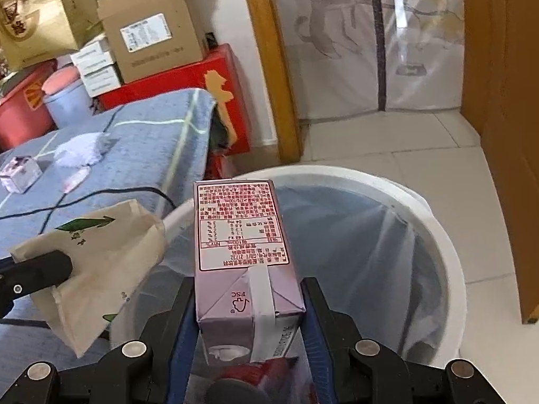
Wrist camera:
<question>The purple carton width? Tell me briefly.</question>
<answer>Best guess: 35 mm.</answer>
<question>Looking at this picture, how long is the purple carton? Tell me briefly.</question>
<answer>About 78 mm.</answer>
<question>Need the farther of the white trash bin at [364, 234] and the purple carton from the camera. Tell me briefly.</question>
<answer>I think the white trash bin.</answer>
